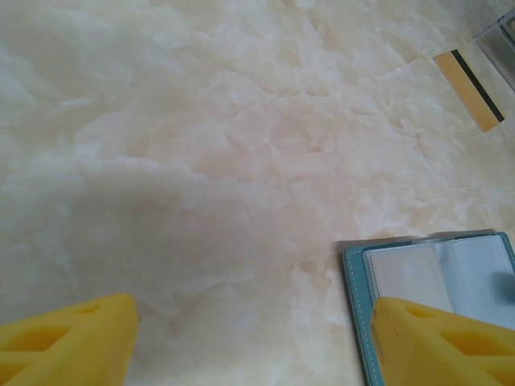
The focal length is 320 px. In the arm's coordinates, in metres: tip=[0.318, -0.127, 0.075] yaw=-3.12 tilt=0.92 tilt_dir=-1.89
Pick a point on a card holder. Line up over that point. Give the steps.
Card holder: at (434, 273)
Going straight down, the gripper lands at: (200, 316)
Error right in the picture ≈ 0.143 m
Error up in the picture ≈ 0.027 m
Picture right, in the arm's axes = (cos(yaw), sin(yaw)) = (cos(-3.12), sin(-3.12)) = (-1.000, -0.022)
Picture up, in the arm's axes = (-sin(yaw), cos(yaw)) = (0.022, -1.000)
Move = error right × picture right + error up × picture up = 0.143 × (-1.000, -0.022) + 0.027 × (0.022, -1.000) = (-0.142, -0.030) m
New position = tip + move = (0.318, -0.127) + (-0.142, -0.030) = (0.176, -0.157) m
Length of the move = √((-0.142)² + (-0.030)²) = 0.145 m
Lined up before the move (within 0.02 m)? 0.145 ≥ 0.02, so no
